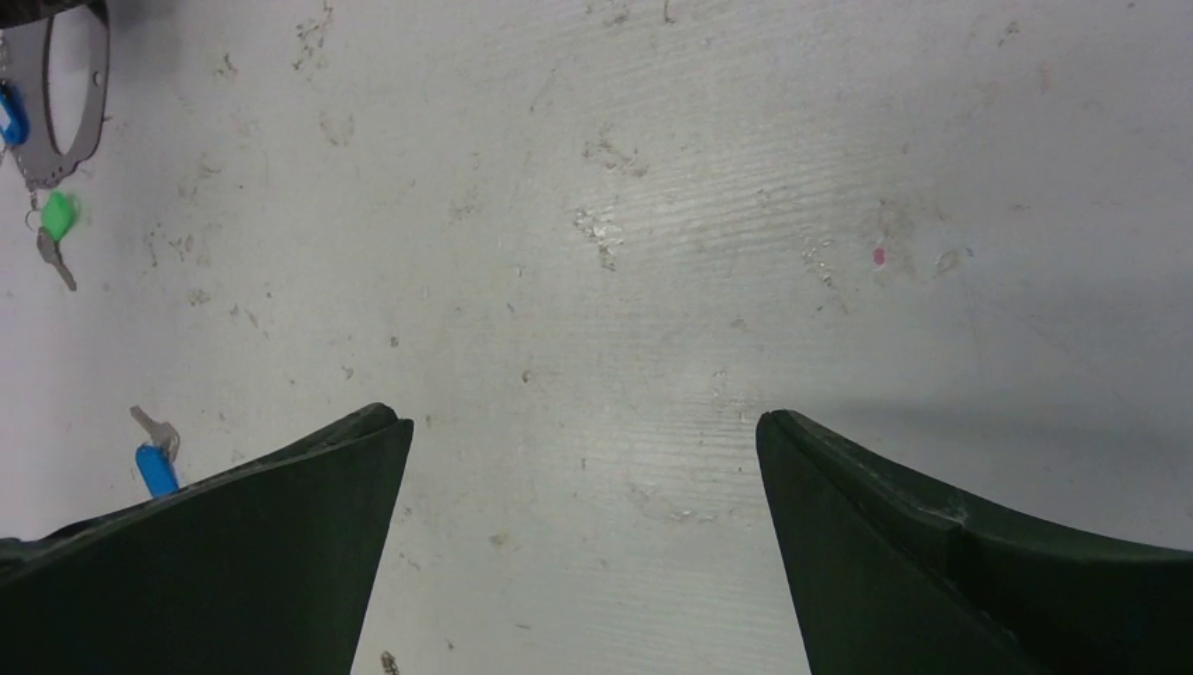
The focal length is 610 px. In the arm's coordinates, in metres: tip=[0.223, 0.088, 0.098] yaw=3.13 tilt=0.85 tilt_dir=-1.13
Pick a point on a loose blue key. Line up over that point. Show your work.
Loose blue key: pixel (152, 468)
Where the gripper would land: (696, 353)
Offset right in the picture: about -0.364 m
Offset up in the picture: about -0.102 m
Picture right, in the arm's axes = (cos(yaw), sin(yaw)) = (cos(3.13), sin(3.13)) = (-1.000, 0.012)
Picture up, in the arm's axes = (-sin(yaw), cos(yaw)) = (-0.012, -1.000)
Move = offset right * picture right + offset up * picture up = -0.364 * (-1.000, 0.012) + (-0.102) * (-0.012, -1.000) = (0.365, 0.098) m
Target = tip + move = (0.223, 0.088) + (0.365, 0.098) = (0.588, 0.186) m
Distance to move = sqrt(0.365^2 + 0.098^2) = 0.378 m
Lined up to begin with (within 0.02 m)? 0.378 >= 0.02, so no
